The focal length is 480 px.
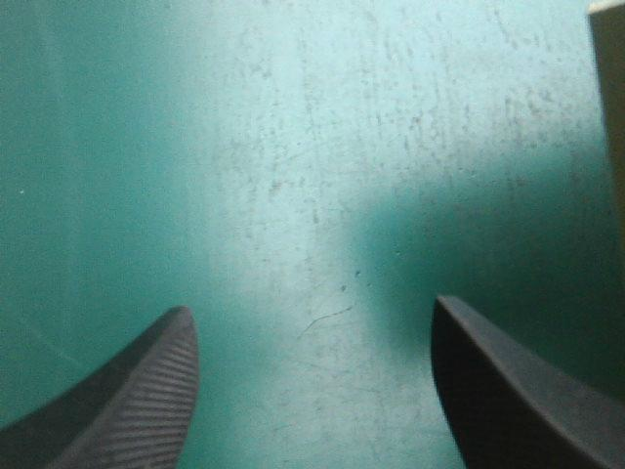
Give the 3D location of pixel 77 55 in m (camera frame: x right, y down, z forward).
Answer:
(-0.143, -0.097, 0.303)

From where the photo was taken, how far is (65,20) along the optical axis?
30.6 cm

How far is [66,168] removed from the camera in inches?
11.40

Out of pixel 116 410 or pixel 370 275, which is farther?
pixel 370 275

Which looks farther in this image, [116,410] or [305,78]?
[305,78]

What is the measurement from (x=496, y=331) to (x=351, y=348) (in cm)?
21.1

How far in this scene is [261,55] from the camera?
325mm

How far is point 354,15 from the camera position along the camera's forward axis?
0.34m

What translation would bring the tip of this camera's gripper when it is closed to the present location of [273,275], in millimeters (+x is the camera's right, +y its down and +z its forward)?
(-23, 9, 179)

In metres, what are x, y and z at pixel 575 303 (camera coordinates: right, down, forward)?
(0.182, 0.063, 0.332)

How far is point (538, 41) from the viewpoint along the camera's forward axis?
0.37m

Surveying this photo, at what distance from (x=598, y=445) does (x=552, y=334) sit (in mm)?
298

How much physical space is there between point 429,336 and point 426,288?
3.0cm

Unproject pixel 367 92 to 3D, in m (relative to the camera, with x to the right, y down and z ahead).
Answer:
(0.041, -0.082, 0.334)

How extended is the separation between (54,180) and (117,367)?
23.5 cm

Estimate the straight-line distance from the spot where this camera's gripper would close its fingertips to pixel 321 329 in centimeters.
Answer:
18.3

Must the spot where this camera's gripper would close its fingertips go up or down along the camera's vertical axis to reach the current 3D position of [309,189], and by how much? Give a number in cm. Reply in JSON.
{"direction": "up", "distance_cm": 4.5}

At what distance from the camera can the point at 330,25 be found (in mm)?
338

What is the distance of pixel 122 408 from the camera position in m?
0.08

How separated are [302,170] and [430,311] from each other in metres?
0.12

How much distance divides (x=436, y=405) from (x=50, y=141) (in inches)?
11.19

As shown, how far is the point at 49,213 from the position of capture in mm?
283

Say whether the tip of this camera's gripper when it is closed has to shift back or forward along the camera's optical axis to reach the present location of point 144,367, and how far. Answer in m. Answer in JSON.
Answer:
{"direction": "back", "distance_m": 0.033}

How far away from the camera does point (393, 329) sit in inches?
12.06
